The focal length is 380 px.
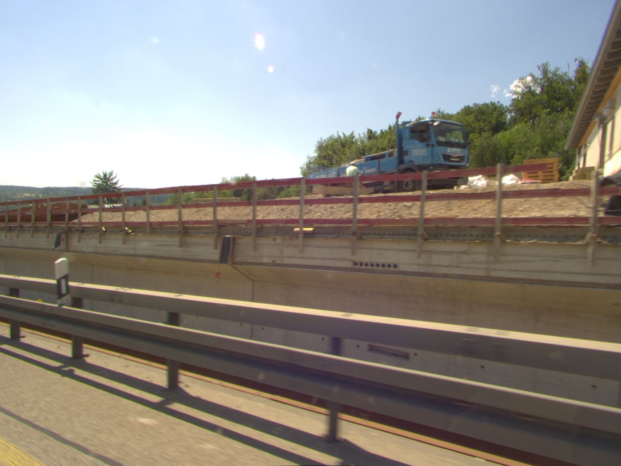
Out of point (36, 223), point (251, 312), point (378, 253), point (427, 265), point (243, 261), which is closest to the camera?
point (427, 265)

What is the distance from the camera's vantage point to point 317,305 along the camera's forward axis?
38.1 feet

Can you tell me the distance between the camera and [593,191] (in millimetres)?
8525

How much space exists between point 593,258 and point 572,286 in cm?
64

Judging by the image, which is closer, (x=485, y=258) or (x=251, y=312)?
(x=485, y=258)

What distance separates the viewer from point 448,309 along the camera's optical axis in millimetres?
9542

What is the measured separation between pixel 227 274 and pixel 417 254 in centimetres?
678

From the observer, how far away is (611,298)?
7.12 m

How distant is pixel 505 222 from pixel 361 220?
4.03 meters

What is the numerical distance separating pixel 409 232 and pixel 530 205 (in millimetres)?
2716

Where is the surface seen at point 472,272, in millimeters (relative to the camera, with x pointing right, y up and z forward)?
(3516, -830, 8204)

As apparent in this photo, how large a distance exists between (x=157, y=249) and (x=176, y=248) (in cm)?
104

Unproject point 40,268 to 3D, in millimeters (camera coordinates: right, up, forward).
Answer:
(-15024, -1922, 21470)

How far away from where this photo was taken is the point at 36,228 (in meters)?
19.1

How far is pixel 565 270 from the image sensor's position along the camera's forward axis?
732 cm

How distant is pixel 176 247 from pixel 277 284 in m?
3.92

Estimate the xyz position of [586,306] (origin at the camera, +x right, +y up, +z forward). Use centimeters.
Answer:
(566, -145, 769)

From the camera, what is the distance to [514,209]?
28.2ft

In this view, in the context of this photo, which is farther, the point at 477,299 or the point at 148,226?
the point at 148,226

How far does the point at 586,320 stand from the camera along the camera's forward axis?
803cm

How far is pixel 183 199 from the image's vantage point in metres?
12.9

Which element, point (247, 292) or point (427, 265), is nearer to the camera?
point (427, 265)

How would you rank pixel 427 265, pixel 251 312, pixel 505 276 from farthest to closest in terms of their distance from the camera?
pixel 251 312, pixel 427 265, pixel 505 276
